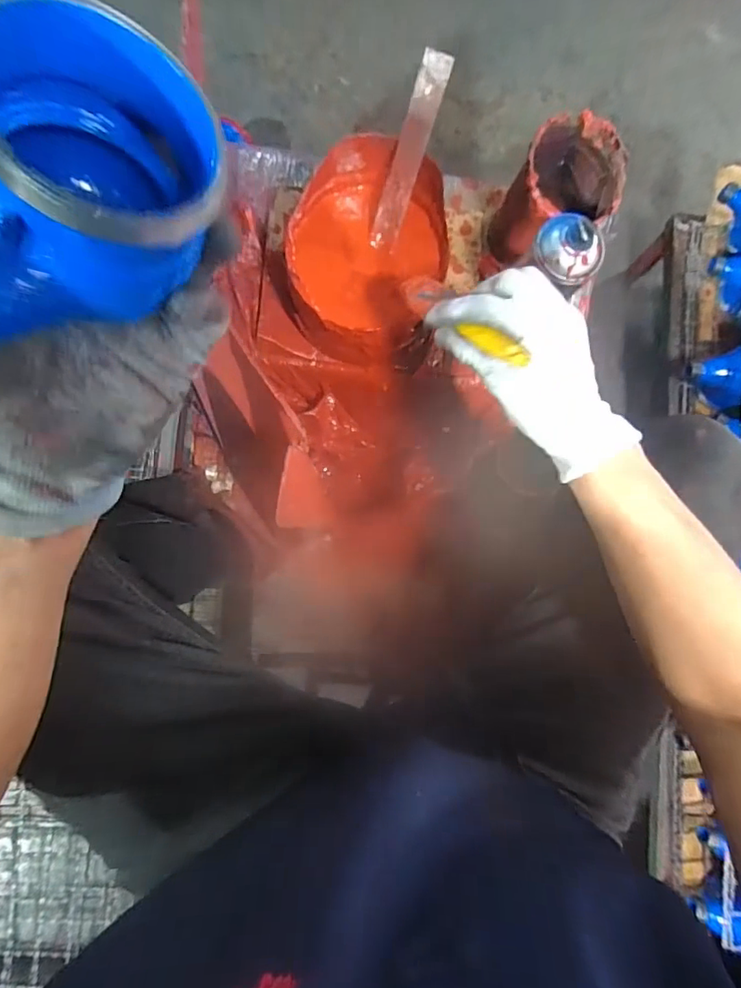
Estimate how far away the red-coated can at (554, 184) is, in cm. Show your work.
Endpoints: (589, 109), (509, 264)
True size ≈ 18.9 cm
Size in pixels = sqrt((589 - 509)^2 + (264 - 109)^2) = 174 px
Focal length ≈ 510 px
Distance = focal length * true size / size in pixels = 510 * 18.9 / 174 = 55.4 cm
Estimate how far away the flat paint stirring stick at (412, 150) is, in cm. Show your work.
Endpoints: (441, 52), (377, 250)
True size ≈ 19.1 cm
Size in pixels = sqrt((441 - 377)^2 + (250 - 52)^2) = 208 px
Distance = focal length * true size / size in pixels = 510 * 19.1 / 208 = 46.8 cm
